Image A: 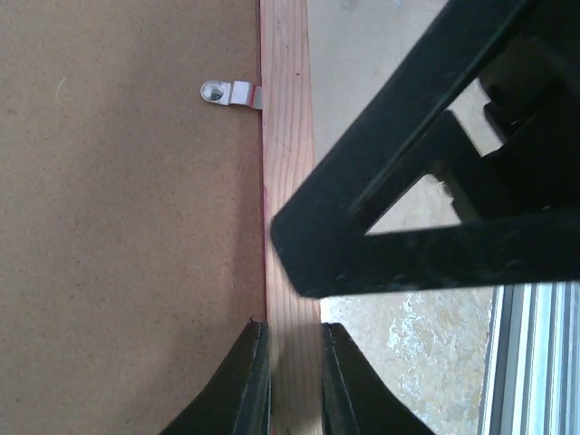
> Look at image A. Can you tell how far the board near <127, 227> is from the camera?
8 inches
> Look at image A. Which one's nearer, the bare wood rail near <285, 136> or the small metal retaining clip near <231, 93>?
the bare wood rail
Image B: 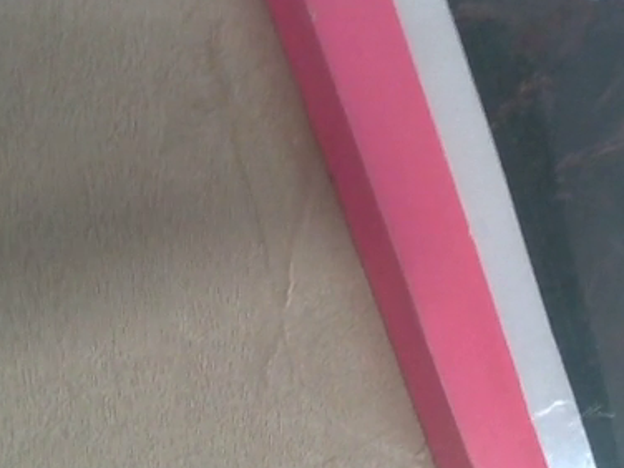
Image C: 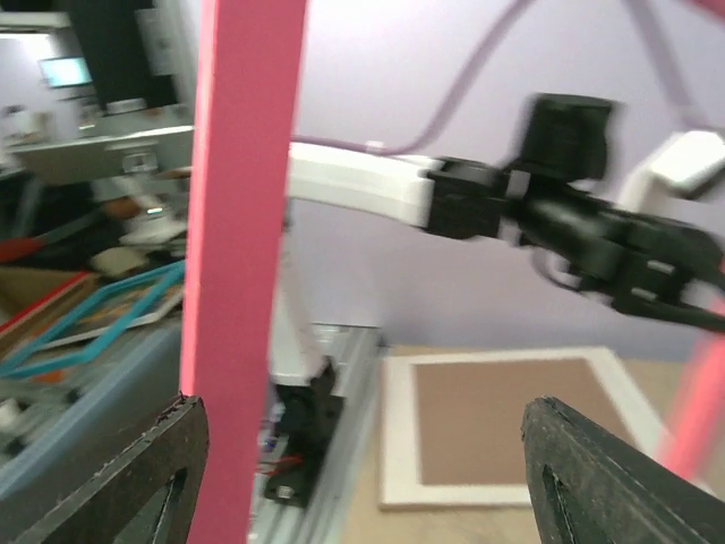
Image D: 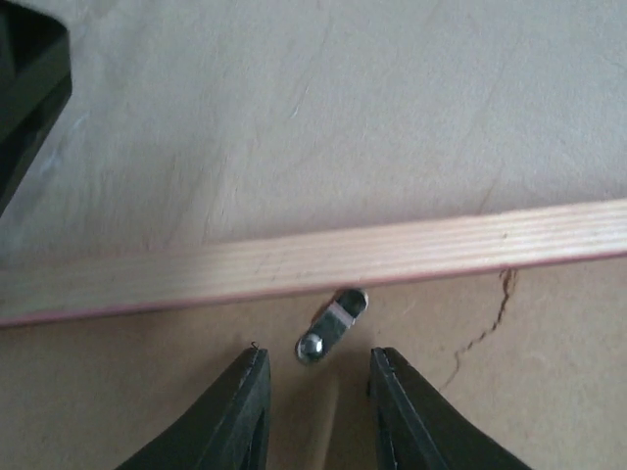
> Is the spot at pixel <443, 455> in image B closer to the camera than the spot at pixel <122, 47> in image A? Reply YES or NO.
YES
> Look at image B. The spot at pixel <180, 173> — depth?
6 inches
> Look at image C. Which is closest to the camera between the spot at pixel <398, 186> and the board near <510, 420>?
the spot at pixel <398, 186>
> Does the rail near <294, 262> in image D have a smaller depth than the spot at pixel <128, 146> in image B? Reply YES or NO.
YES
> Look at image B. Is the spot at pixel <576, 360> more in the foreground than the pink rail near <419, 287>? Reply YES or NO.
NO
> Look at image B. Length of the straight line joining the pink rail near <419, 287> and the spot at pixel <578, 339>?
3 inches
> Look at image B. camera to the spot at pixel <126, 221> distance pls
6 inches
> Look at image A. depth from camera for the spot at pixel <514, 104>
4 inches
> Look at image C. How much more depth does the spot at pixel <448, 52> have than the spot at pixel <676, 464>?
14 inches
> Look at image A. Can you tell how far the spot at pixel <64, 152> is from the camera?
7 inches
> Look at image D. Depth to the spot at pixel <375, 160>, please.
5 inches
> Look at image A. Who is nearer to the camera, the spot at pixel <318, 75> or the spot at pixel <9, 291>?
the spot at pixel <9, 291>
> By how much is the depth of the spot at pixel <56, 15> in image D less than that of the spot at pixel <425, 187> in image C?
10 inches
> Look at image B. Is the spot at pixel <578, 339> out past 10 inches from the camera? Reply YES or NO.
NO
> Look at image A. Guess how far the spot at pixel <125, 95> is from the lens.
8 inches
